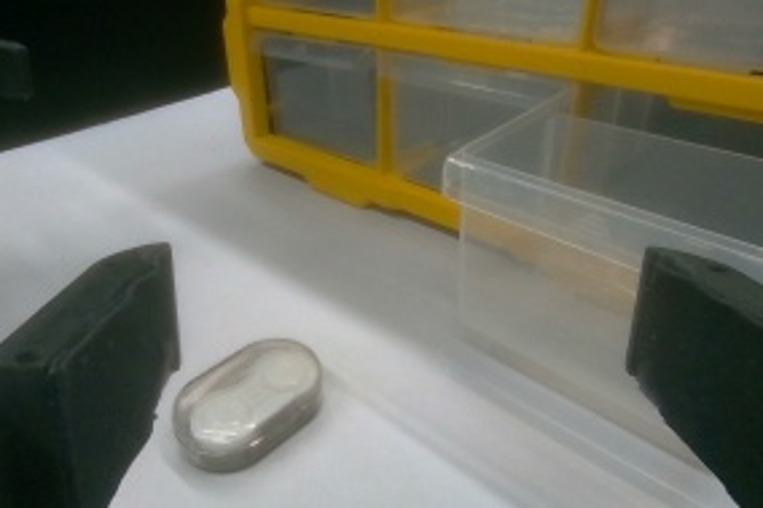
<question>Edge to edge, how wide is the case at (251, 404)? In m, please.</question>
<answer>0.04 meters</answer>
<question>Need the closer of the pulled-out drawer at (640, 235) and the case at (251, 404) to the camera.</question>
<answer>the pulled-out drawer</answer>
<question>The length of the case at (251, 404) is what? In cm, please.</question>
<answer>6 centimeters</answer>
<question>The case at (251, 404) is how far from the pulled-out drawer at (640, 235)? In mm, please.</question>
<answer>149 millimeters</answer>
